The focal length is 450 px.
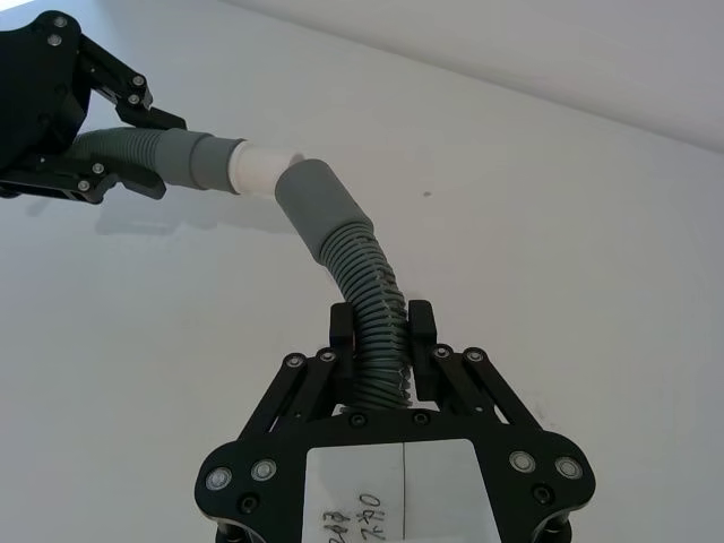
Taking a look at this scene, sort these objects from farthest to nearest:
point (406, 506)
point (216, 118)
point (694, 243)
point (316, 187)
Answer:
point (216, 118) → point (694, 243) → point (316, 187) → point (406, 506)

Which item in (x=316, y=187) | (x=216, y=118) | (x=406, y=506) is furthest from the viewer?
(x=216, y=118)

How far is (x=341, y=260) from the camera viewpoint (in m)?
0.173

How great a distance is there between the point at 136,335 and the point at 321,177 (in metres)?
0.149

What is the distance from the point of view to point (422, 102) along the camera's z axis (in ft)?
1.179

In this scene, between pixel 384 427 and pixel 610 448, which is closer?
pixel 384 427

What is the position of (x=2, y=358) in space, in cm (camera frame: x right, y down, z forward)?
(-20.1, 4.8, 24.4)

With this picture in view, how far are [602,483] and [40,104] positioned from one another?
0.298 m

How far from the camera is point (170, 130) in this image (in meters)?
0.212

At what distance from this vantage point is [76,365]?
240 mm

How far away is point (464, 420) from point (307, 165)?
0.120 m

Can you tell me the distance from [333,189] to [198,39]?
0.346 metres

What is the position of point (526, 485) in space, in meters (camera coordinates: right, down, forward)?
(0.037, 0.049, 0.100)

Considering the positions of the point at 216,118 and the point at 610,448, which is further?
the point at 216,118

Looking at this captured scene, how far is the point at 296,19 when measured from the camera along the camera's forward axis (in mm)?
456

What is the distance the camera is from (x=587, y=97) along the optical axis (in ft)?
1.208

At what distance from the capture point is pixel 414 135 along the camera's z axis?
335mm

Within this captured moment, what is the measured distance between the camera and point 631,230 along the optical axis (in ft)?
0.908

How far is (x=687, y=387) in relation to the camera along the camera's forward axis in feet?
0.725

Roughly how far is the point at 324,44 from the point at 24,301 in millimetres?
323

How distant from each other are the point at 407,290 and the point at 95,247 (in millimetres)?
203

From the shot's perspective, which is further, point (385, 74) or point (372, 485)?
point (385, 74)

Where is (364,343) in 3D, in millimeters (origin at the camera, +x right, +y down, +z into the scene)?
(0, 26, 163)
